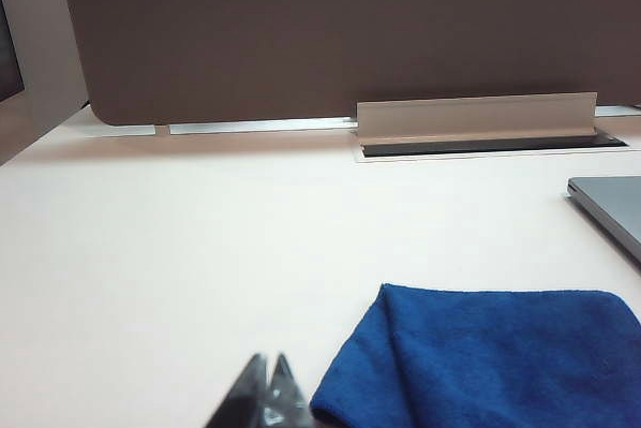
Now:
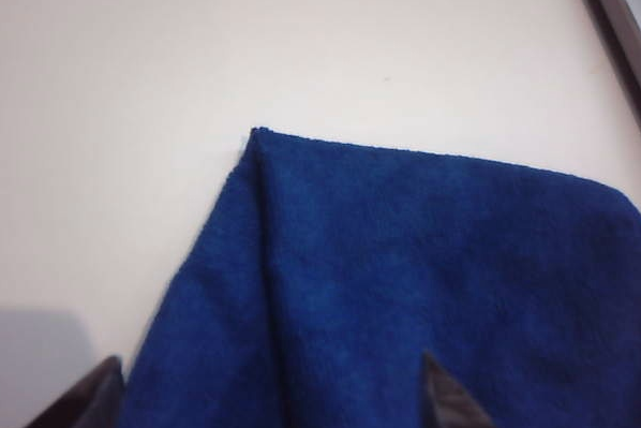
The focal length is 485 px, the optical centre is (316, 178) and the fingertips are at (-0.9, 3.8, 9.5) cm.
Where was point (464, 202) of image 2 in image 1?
[510, 310]
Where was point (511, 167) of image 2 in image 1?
[537, 292]
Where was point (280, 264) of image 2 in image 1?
[399, 333]
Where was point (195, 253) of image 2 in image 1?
[354, 332]
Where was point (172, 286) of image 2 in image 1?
[342, 346]
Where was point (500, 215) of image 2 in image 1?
[533, 313]
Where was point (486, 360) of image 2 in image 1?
[534, 382]
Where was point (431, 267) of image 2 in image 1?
[494, 342]
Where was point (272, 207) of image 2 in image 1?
[393, 311]
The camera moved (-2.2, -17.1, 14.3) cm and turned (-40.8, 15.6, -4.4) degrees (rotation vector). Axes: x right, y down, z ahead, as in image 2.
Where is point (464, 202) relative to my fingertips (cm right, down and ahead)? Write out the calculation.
Match in image 1: (510, 310)
Lens distortion: small
With the camera's turn undone = (510, 310) rotated by (40.8, -15.6, 4.4) degrees = (374, -43)
Disparity in y = -43 − 202 = -245 px
Pixels from centre = -43 − 178 = -221 px
Depth = (focal length × move down − pixels from centre × move ahead) ÷ disparity = (485 × (-17.1) − (-221) × 14.3) ÷ (-245) = (-8293.5 − (-3160.3)) ÷ (-245) = -5133.2 ÷ (-245) = 21.0 cm
Right of the camera = (x − centre x) × depth ÷ focal length = (464 − 316) × 21.0 ÷ 485 = 6.4 cm
Down from the camera = (y − centre y) × depth ÷ focal length = (202 − 178) × 21.0 ÷ 485 = 1.0 cm
From the fingertips = (right, down, depth) − fingertips = (6.4, 1.0, 21.0) − (-0.9, 3.8, 9.5) = (7.3, -2.8, 11.5) cm
Between the fingers? no
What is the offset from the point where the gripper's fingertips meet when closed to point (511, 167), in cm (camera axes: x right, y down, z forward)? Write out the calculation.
Match in image 1: (537, 292)
Lens distortion: small
With the camera's turn undone = (537, 292) rotated by (40.8, -15.6, 4.4) degrees = (404, -59)
Disparity in y = -59 − 167 = -226 px
Pixels from centre = -59 − 178 = -237 px
Depth = (focal length × move down − pixels from centre × move ahead) ÷ disparity = (485 × (-17.1) − (-237) × 14.3) ÷ (-226) = (-8293.5 − (-3389.1)) ÷ (-226) = -4904.4 ÷ (-226) = 21.7 cm
Right of the camera = (x − centre x) × depth ÷ focal length = (511 − 316) × 21.7 ÷ 485 = 8.7 cm
Down from the camera = (y − centre y) × depth ÷ focal length = (167 − 178) × 21.7 ÷ 485 = -0.5 cm
From the fingertips = (right, down, depth) − fingertips = (8.7, -0.5, 21.7) − (-0.9, 3.8, 9.5) = (9.6, -4.3, 12.2) cm
Between the fingers? no
